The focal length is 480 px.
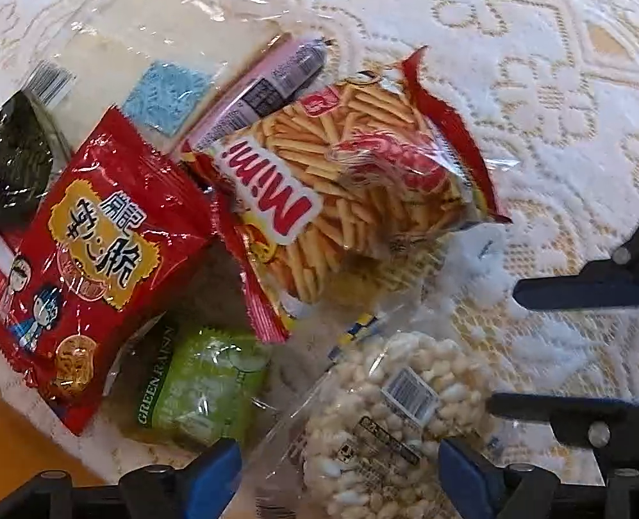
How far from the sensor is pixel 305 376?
19.4 cm

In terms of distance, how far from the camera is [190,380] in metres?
0.174

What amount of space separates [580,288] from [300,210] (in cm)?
10.0

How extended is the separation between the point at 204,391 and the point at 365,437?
0.217 feet

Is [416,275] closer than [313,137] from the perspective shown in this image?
No

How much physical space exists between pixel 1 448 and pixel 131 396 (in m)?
0.093

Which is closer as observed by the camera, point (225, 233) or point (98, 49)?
point (225, 233)

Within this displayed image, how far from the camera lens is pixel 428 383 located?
14.5 cm

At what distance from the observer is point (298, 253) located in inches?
5.65

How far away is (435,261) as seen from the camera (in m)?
0.200

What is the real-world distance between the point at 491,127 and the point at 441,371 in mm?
129

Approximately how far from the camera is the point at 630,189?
20.3cm

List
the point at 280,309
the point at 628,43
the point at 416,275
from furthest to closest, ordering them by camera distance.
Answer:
the point at 628,43
the point at 416,275
the point at 280,309

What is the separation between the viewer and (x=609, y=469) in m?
0.111

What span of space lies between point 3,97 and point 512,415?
33.2 cm

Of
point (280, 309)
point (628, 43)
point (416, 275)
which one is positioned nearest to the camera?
point (280, 309)

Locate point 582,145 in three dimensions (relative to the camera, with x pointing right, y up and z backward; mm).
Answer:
(129, 62, -210)

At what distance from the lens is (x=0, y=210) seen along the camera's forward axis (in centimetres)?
20.6

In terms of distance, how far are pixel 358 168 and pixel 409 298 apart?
0.074m

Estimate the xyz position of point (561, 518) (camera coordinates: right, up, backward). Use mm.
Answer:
(49, -50, -77)

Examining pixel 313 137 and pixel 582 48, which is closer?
pixel 313 137

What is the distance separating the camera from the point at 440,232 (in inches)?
6.06

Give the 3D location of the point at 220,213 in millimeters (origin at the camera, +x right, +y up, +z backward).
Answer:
(-32, 16, -157)
